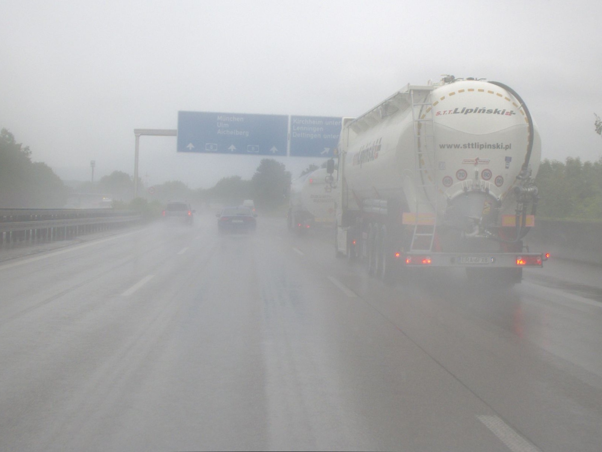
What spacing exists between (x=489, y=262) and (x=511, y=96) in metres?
2.70

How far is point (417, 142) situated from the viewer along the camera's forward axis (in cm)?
2136

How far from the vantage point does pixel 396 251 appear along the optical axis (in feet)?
70.0

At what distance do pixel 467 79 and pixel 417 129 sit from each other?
1.16 m

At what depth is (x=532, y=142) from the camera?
21.1m

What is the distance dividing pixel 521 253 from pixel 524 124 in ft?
6.97

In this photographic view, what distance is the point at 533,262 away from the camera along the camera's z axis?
21.2 m

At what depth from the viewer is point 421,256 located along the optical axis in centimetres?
2133

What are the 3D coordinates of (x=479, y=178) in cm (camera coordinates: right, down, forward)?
(290, -77, 2100)

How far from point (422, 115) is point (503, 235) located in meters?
2.39

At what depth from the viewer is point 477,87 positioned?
69.3 ft

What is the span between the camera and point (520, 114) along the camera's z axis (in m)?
21.1

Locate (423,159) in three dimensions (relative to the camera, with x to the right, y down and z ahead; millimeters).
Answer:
(2029, -1097, 21417)

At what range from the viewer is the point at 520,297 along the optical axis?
842 inches

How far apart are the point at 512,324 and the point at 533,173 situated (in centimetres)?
249

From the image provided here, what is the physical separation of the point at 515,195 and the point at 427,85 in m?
2.29

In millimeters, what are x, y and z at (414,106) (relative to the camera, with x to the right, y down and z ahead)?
(1868, -1952, 21204)

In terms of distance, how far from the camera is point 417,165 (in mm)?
21341
